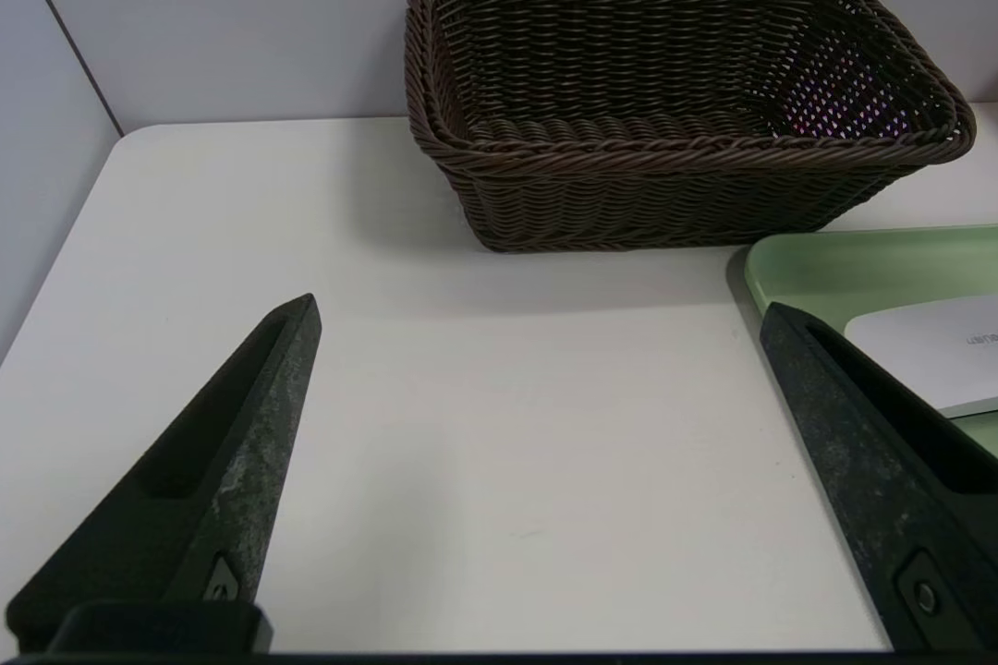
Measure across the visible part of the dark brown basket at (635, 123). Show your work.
Real size ~ 28.8 cm
Edge pixels: (411, 125), (973, 125)
Apparent size = 973 - 411 = 562 px
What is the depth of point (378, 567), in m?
0.260
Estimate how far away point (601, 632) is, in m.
0.245
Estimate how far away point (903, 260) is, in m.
0.377
